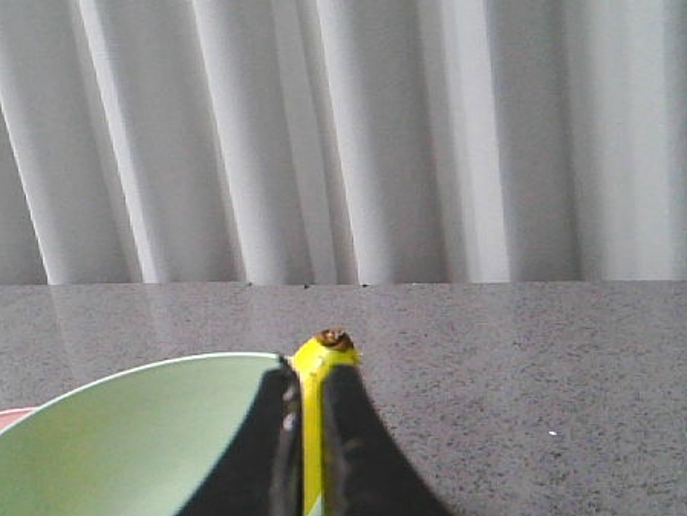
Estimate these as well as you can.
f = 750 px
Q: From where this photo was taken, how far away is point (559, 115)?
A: 67.7 cm.
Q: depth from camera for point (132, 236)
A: Somewhere near 87.4 cm.
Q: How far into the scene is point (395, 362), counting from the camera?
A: 59.8 cm from the camera.
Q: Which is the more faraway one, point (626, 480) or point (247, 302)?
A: Point (247, 302) is further away.
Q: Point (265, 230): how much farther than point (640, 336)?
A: 20.7 cm more distance.
